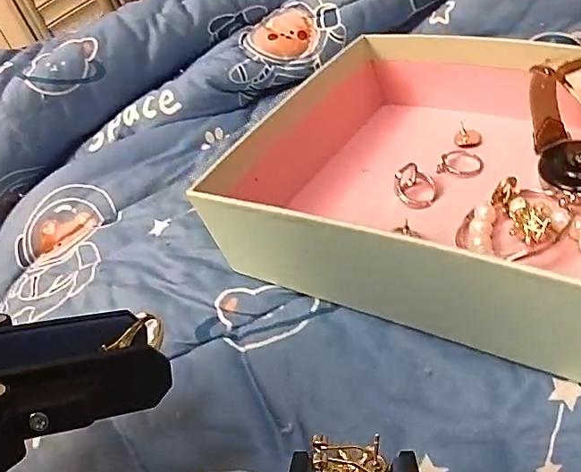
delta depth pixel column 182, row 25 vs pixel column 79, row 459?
16.1 centimetres
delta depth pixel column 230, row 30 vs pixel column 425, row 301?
20.2 centimetres
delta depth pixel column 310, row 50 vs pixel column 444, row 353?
17.3 centimetres
